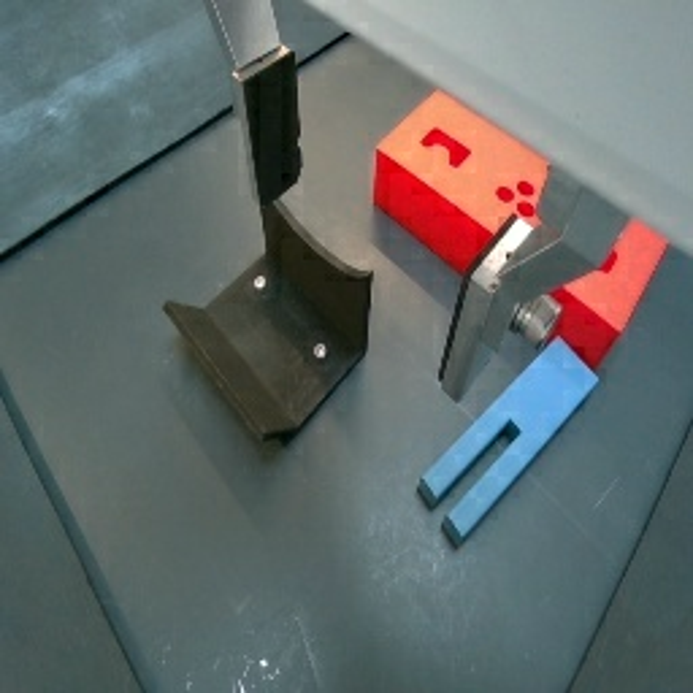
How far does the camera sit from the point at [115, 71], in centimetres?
42.7 centimetres.
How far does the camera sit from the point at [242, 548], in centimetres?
28.1 centimetres.
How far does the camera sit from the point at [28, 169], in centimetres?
39.4 centimetres.
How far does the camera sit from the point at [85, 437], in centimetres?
31.5 centimetres.
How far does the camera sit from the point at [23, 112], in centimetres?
39.2 centimetres.
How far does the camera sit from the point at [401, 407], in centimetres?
32.7 centimetres.
